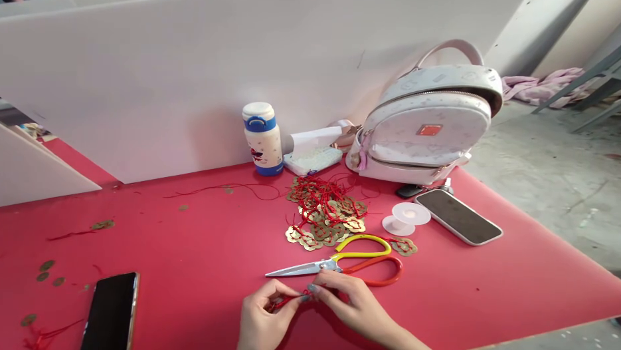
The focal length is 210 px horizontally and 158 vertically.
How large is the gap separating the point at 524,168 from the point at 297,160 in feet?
6.46

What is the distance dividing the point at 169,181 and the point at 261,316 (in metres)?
0.50

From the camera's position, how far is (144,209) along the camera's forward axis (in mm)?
451

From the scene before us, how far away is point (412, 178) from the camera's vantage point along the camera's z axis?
0.49 m

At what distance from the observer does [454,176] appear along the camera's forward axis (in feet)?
1.87

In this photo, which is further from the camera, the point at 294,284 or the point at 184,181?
the point at 184,181

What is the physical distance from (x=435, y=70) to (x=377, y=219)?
1.150ft

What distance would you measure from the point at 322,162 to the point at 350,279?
356mm

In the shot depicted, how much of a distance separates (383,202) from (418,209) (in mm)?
97

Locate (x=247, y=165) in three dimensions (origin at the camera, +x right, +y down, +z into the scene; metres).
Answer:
(-0.178, -0.036, 0.582)

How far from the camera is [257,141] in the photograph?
1.472 ft

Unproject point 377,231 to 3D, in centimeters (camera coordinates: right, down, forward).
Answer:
(13.3, 15.0, 43.2)

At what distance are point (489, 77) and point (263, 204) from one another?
481 mm

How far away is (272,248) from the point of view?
0.39m

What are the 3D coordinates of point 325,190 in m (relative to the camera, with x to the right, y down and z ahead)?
(0.030, 0.045, 0.475)

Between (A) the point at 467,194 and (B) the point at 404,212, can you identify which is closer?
(B) the point at 404,212

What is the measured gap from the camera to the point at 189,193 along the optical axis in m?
0.49

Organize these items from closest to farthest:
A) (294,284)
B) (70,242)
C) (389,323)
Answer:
1. (389,323)
2. (294,284)
3. (70,242)

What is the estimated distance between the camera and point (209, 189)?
0.51m

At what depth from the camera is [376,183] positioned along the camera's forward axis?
1.802 feet

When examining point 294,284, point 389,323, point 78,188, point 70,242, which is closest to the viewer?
point 389,323

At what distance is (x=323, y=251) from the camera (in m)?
0.39

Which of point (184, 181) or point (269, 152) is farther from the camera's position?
point (184, 181)
